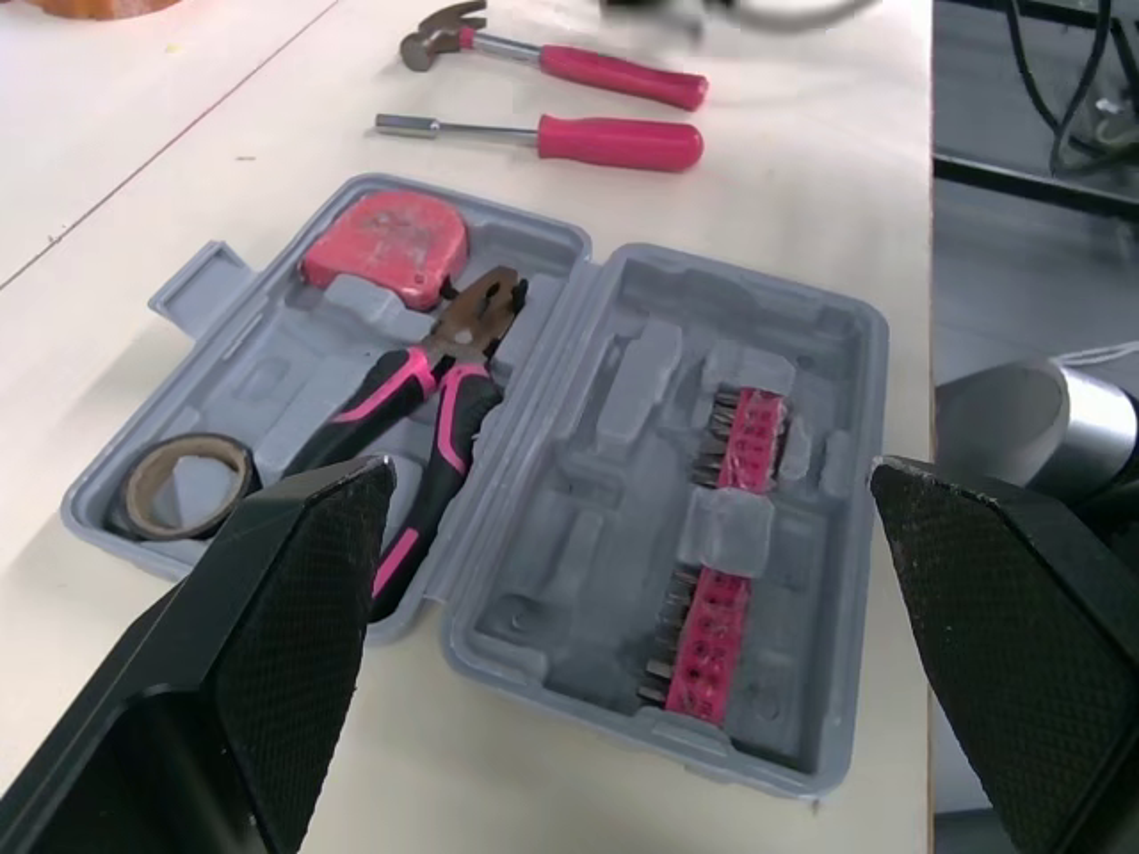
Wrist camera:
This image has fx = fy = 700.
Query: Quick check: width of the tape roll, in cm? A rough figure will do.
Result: approximately 5 centimeters
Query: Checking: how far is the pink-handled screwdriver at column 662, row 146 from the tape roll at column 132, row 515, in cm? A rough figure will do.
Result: approximately 29 centimeters
